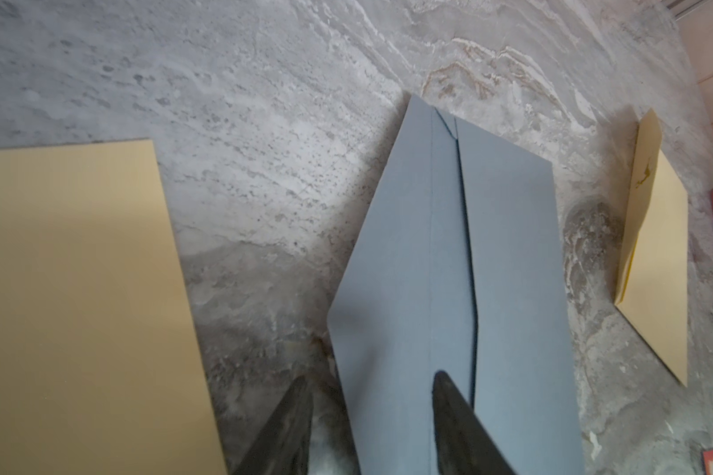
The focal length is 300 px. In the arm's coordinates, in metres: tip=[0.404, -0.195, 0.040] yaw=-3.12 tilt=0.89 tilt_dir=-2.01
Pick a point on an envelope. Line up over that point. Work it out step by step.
Envelope: pixel (652, 263)
Where the gripper would land: (348, 376)
Gap right in the picture ≈ 0.289 m
Gap up in the picture ≈ 0.058 m
Picture right, in the arm's axes = (cos(yaw), sin(yaw)) = (cos(-3.12), sin(-3.12)) = (-1.000, -0.022)
Picture up, in the arm's axes = (-sin(yaw), cos(yaw)) = (0.022, -1.000)
Move = gap right × picture right + gap up × picture up = 0.289 × (-1.000, -0.022) + 0.058 × (0.022, -1.000) = (-0.288, -0.064) m
New position = tip + move = (0.404, -0.195) + (-0.288, -0.064) = (0.116, -0.259) m
Distance to move = √((-0.288)² + (-0.064)²) = 0.295 m
Lined up before the move (within 0.02 m)? 0.295 ≥ 0.02, so no
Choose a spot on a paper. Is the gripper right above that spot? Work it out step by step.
Paper: pixel (83, 395)
Where the gripper would land: (348, 376)
Gap right in the picture ≈ -0.076 m
Gap up in the picture ≈ 0.002 m
Picture right, in the arm's axes = (cos(yaw), sin(yaw)) = (cos(-3.12), sin(-3.12)) = (-1.000, -0.022)
Picture up, in the arm's axes = (-sin(yaw), cos(yaw)) = (0.022, -1.000)
Move = gap right × picture right + gap up × picture up = -0.076 × (-1.000, -0.022) + 0.002 × (0.022, -1.000) = (0.076, 0.000) m
New position = tip + move = (0.404, -0.195) + (0.076, 0.000) = (0.480, -0.195) m
Distance to move = √(0.076² + 0.000²) = 0.076 m
Lined up (within 0.02 m)? 0.076 ≥ 0.02, so no
